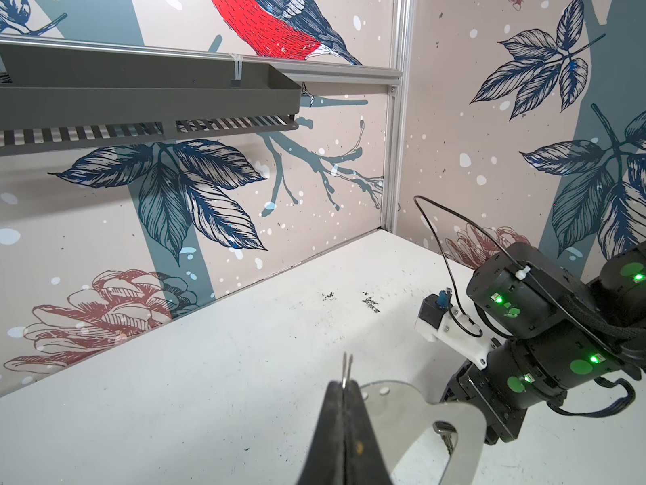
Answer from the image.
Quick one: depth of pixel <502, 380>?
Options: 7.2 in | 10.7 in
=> 10.7 in
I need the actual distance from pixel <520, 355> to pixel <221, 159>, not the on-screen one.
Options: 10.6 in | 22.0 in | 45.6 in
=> 22.0 in
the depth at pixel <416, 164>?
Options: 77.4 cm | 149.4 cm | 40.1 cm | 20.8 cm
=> 77.4 cm
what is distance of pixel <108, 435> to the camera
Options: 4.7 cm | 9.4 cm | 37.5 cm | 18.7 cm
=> 37.5 cm
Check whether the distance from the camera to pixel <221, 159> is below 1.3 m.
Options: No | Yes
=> Yes
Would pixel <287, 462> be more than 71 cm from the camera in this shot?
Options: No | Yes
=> No
